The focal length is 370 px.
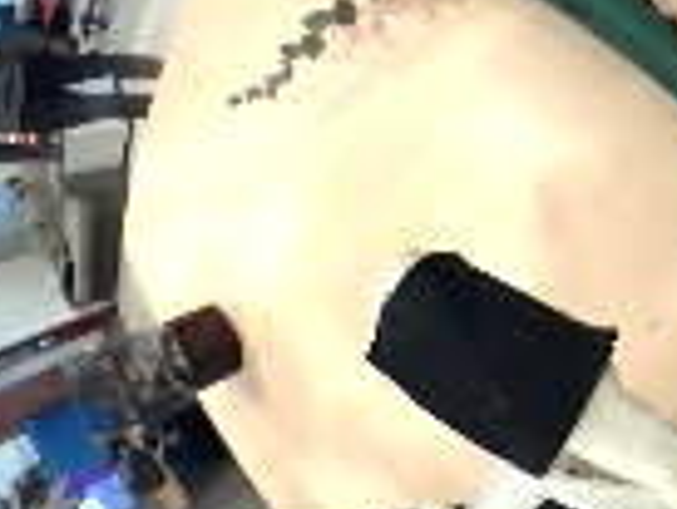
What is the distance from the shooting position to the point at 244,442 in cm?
68.9

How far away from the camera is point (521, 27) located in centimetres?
21.2

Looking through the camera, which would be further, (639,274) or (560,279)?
(560,279)

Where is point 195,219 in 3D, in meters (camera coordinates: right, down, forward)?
(-0.224, -0.055, 0.580)

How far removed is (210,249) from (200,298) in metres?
0.117

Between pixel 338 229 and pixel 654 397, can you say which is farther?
pixel 338 229

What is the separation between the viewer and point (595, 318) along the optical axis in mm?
216

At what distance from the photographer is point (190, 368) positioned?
1.679ft

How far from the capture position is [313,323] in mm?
433

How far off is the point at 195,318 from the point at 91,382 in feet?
0.588

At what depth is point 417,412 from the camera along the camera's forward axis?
35.4 cm

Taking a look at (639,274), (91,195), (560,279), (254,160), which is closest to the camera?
(639,274)

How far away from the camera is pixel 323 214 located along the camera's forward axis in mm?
380

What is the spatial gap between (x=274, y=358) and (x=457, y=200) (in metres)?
0.354

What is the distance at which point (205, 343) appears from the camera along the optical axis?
537 mm

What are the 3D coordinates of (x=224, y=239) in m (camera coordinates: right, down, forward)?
(-0.160, -0.022, 0.527)

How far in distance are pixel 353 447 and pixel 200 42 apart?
0.579 metres

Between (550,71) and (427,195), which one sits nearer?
(550,71)

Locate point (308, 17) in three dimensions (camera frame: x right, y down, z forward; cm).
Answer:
(-2.9, -17.5, 25.6)

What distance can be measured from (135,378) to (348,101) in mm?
426

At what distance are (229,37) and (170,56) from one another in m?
0.178

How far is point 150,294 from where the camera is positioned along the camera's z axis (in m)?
0.822

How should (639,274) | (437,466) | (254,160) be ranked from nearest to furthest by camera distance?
(639,274) → (437,466) → (254,160)
